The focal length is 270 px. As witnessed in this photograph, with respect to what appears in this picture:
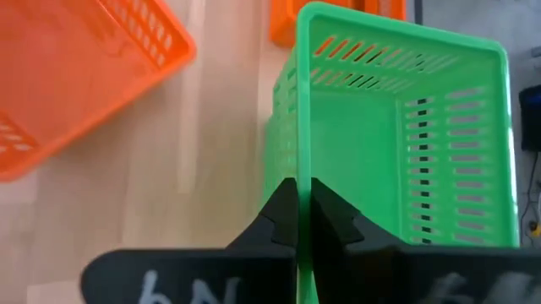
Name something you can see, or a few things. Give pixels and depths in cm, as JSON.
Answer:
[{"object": "green basket", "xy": [406, 127], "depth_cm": 18.5}]

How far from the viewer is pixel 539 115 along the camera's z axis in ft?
5.497

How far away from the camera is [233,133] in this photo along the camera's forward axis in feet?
0.712

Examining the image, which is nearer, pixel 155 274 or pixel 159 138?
pixel 155 274

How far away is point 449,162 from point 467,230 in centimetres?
3.9

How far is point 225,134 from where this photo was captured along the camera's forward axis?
21.4cm

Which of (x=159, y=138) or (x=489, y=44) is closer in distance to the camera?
(x=489, y=44)

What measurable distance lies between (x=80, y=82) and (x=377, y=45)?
0.595 ft

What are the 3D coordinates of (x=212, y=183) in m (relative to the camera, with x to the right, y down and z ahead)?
(-0.043, 0.023, 0.206)

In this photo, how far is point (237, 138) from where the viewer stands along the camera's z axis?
218mm

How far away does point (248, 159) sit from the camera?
0.721 ft

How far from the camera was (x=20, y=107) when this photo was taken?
0.535 ft

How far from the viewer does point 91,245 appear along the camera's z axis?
0.170 metres

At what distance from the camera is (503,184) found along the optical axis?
0.451ft

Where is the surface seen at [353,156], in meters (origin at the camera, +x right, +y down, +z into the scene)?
(0.055, 0.003, 0.179)

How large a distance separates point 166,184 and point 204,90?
0.249ft

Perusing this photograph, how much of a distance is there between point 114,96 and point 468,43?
209mm

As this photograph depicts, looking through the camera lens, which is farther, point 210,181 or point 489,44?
point 210,181
